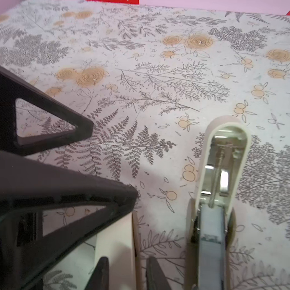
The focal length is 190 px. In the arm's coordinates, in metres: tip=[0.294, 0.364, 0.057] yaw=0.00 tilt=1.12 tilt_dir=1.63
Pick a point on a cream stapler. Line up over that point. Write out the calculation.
Cream stapler: at (214, 184)
Where the gripper would land: (126, 269)
Error right in the picture ≈ 0.058 m
Error up in the picture ≈ 0.045 m
Picture right, in the arm's axes = (cos(yaw), sin(yaw)) = (cos(0.00), sin(0.00)) = (1.000, 0.000)
Picture up, in the arm's axes = (-sin(yaw), cos(yaw)) = (0.000, 1.000)
Move = error right × picture right + error up × picture up = 0.058 × (1.000, 0.000) + 0.045 × (0.000, 1.000) = (0.058, 0.045) m
Goal = tip + move = (0.294, 0.364) + (0.058, 0.045) = (0.352, 0.409) m
Distance to move = √(0.058² + 0.045²) = 0.073 m
Already lined up (within 0.02 m)? 0.073 ≥ 0.02, so no
